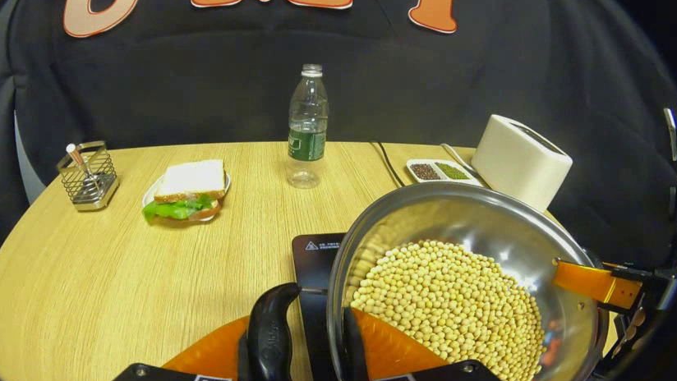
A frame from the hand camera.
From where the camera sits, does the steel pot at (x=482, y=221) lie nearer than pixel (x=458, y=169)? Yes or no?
Yes.
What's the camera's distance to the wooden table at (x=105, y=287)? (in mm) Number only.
207
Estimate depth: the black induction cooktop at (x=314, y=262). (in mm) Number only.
256
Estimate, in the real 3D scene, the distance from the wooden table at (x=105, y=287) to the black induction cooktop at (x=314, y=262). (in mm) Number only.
270
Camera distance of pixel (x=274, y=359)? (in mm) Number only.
89
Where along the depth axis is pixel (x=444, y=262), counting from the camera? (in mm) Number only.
248
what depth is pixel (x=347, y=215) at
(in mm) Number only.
408
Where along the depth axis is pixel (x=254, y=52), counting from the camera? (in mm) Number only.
497
